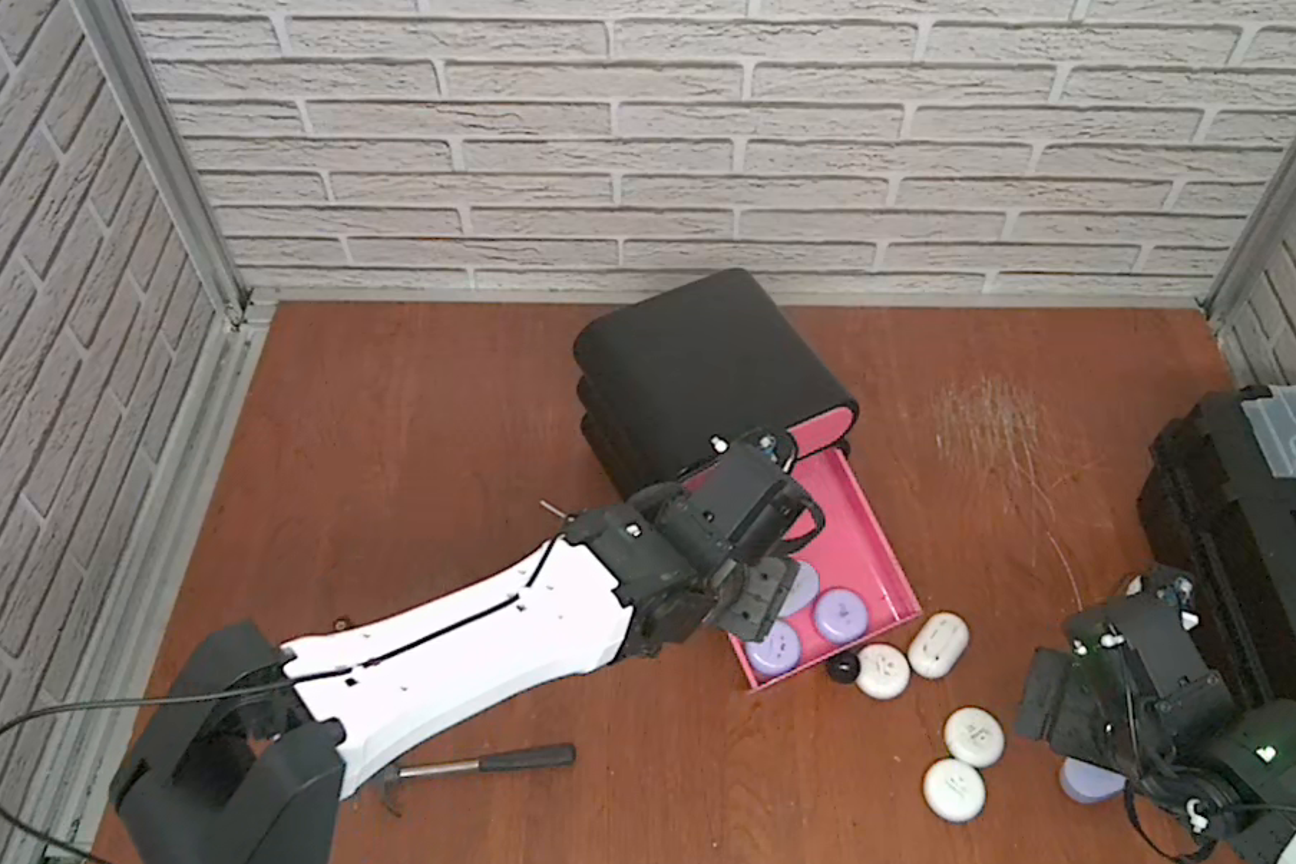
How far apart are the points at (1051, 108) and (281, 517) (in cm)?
88.8
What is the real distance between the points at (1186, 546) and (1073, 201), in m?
0.435
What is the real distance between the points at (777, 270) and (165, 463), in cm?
72.5
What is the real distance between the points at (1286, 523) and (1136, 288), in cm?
49.8
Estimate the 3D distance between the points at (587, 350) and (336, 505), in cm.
30.8
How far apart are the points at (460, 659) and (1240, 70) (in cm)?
96.6
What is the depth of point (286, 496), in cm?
105.6
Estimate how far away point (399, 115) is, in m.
1.083
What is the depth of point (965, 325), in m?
1.215
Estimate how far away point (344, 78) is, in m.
1.044
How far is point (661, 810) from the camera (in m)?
0.862
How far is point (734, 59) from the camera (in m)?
1.029
